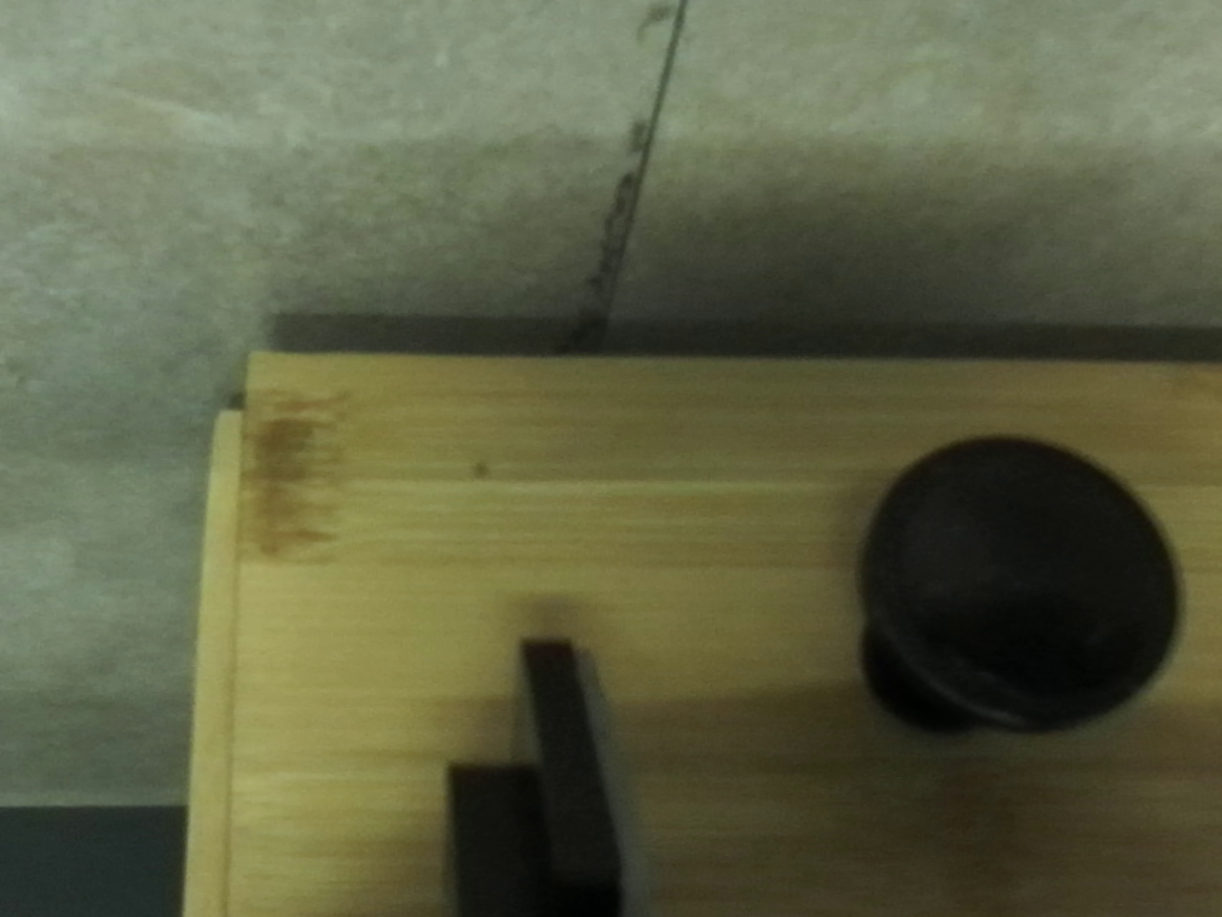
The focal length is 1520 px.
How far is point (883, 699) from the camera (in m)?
0.16
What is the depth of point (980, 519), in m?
0.16
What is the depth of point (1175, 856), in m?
0.16
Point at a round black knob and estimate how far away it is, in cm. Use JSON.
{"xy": [1024, 583], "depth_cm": 16.0}
